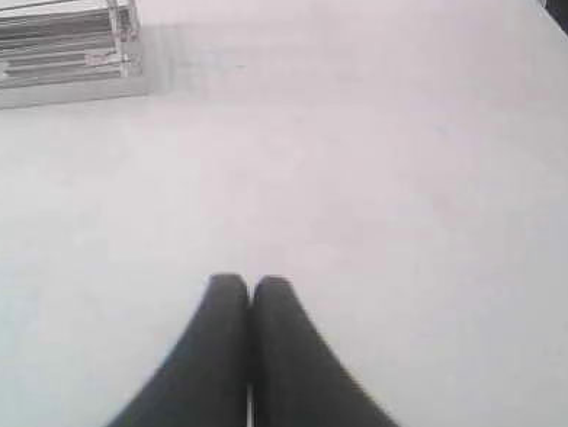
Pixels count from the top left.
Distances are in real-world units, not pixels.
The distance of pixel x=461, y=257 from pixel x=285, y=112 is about 5.7 inches.
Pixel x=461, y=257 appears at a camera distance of 14.0 inches.
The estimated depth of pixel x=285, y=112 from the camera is 17.2 inches.
